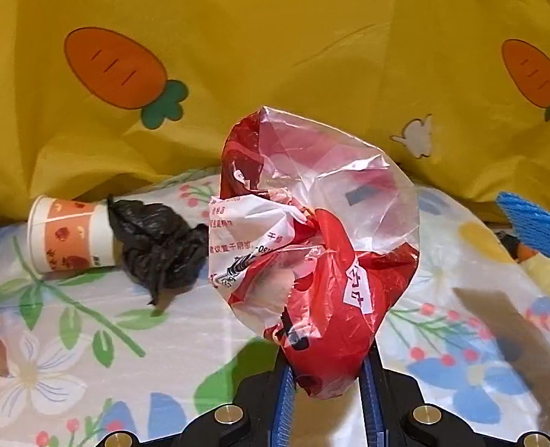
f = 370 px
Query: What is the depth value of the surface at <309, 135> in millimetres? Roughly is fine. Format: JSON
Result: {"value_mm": 131}
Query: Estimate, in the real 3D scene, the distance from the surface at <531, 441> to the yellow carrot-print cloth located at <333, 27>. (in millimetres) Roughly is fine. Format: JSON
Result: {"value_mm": 342}
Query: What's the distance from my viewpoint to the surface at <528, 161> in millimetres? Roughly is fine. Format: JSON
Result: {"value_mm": 496}
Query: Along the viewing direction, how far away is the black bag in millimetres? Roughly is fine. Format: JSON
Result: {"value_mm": 275}
